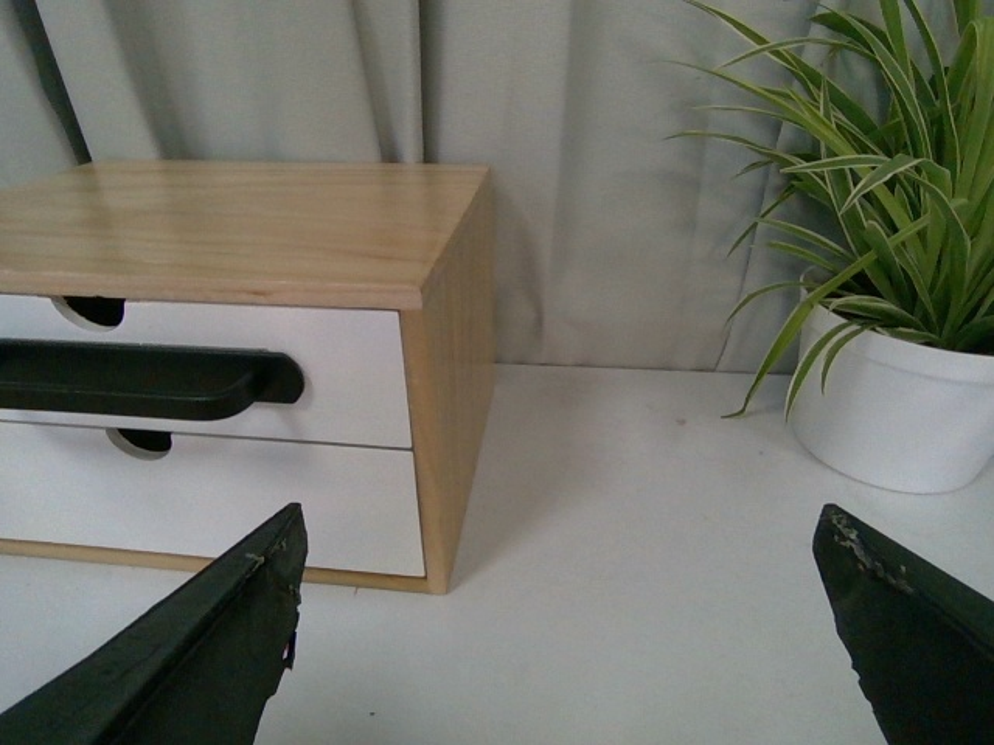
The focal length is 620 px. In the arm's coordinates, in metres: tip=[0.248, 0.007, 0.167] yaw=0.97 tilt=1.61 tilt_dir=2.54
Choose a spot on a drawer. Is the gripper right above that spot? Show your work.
Drawer: pixel (350, 365)
Where the gripper would land: below the picture
Offset right in the picture: about -0.082 m
Offset up in the picture: about 0.192 m
Picture right, in the arm's axes = (cos(yaw), sin(yaw)) = (cos(0.97), sin(0.97)) = (0.565, 0.825)
Picture up, in the arm's axes = (-sin(yaw), cos(yaw)) = (-0.825, 0.565)
Move = offset right * picture right + offset up * picture up = -0.082 * (0.565, 0.825) + 0.192 * (-0.825, 0.565) = (-0.205, 0.041) m
New position = tip + move = (0.248, 0.007) + (-0.205, 0.041) = (0.043, 0.048) m
Distance to move = sqrt((-0.205)^2 + 0.041^2) = 0.209 m
Lined up (within 0.02 m)? 0.209 >= 0.02, so no
